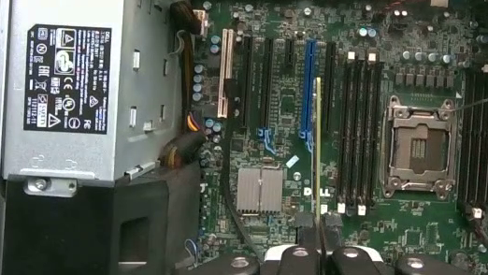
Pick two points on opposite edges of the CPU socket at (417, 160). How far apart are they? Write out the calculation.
Actual span ≈ 8.4 cm
Endpoints: (416, 190), (420, 107)
Span in the image = √((420 - 416)² + (190 - 107)²) = 83 px
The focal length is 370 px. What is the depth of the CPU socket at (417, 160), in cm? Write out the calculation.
Depth = focal length · actual span / span in the image = 370 · 8.4 / 83 = 37.4 cm
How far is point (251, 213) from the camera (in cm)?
36.4
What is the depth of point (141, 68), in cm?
25.8
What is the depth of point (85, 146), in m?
0.222
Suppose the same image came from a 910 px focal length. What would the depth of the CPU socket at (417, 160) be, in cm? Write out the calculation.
Depth = focal length · actual span / span in the image = 910 · 8.4 / 83 = 92.1 cm
